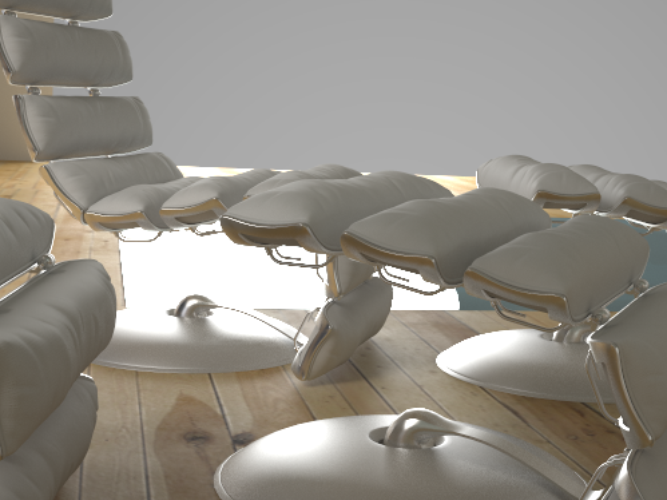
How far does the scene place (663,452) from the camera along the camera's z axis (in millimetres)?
1467

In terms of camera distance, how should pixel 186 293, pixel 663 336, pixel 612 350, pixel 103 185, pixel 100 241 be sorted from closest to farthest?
pixel 612 350 < pixel 663 336 < pixel 103 185 < pixel 186 293 < pixel 100 241

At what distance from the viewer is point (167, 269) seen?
3.57 meters

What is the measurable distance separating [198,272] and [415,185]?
5.99ft

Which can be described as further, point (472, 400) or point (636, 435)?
point (472, 400)

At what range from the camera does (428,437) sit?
5.49 ft

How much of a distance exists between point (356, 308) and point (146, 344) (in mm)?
424

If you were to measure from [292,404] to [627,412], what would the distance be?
3.01 ft

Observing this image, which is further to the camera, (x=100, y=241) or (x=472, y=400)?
(x=100, y=241)

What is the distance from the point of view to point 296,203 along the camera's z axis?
146 cm

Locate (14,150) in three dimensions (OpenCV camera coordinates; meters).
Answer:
(-2.05, -0.64, 7.72)

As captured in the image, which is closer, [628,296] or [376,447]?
[376,447]

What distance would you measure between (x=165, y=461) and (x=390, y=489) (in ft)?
1.30

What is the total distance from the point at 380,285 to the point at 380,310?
12 centimetres

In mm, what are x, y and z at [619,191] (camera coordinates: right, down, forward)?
(536, -109, 2197)

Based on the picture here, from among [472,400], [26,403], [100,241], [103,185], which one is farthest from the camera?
[100,241]

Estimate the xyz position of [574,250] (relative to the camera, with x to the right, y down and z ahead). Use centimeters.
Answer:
(29, 0, 142)

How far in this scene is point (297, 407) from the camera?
6.89 feet

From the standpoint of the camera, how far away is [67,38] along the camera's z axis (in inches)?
97.6

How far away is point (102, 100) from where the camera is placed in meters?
2.59

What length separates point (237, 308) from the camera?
254 centimetres

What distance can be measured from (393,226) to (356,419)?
0.52m

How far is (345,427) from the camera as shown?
1.77m
